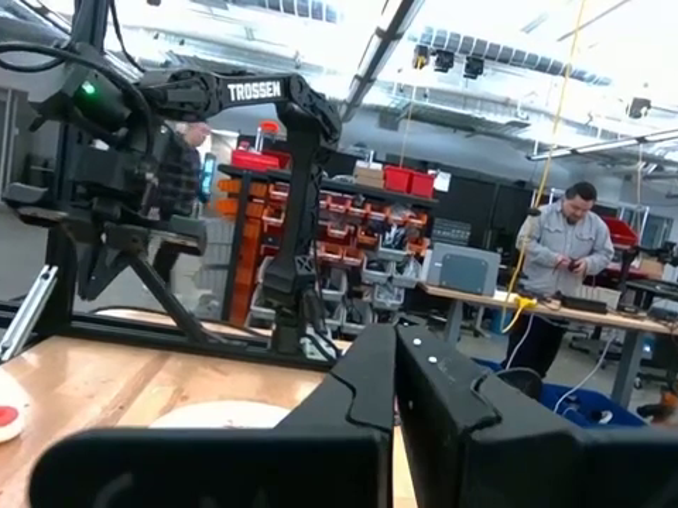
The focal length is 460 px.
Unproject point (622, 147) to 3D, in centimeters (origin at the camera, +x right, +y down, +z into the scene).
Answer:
(308.7, -116.3, 484.1)

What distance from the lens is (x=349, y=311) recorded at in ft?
8.093

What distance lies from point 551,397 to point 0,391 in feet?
9.728

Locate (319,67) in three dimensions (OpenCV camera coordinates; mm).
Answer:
(-195, -1929, 4676)

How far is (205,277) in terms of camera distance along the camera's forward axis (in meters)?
3.024

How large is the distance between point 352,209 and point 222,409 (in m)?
1.931

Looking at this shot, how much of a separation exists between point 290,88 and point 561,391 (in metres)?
2.899

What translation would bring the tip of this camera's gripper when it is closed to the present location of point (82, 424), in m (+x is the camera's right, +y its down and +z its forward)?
(-0.279, 0.157, 0.361)

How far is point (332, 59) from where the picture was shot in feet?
14.751

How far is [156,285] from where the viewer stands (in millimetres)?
704

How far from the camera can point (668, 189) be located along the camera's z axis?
493.8 cm

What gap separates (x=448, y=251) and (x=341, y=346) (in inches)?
69.07

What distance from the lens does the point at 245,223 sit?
9.308ft

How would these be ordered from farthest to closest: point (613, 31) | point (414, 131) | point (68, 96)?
point (414, 131) → point (613, 31) → point (68, 96)

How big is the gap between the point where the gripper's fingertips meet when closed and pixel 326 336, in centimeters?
68.2

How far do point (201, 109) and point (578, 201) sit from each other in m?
2.487

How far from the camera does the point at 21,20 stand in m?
4.255

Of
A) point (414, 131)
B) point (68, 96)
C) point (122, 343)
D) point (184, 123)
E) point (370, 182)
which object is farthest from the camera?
point (414, 131)

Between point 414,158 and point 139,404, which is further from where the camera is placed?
point 414,158

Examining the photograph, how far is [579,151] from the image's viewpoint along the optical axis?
4.941 meters

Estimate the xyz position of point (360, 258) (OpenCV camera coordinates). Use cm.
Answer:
(11.8, 2.7, 242.3)

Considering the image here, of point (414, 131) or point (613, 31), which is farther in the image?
point (414, 131)

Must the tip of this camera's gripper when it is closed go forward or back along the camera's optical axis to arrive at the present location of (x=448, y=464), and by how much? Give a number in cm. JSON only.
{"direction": "back", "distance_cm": 4.6}

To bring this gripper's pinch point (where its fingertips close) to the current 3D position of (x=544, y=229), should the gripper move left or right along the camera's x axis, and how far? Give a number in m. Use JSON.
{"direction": "right", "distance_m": 1.155}

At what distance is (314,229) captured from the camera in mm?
746

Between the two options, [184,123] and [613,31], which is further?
[613,31]

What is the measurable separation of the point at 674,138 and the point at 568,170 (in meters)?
1.036
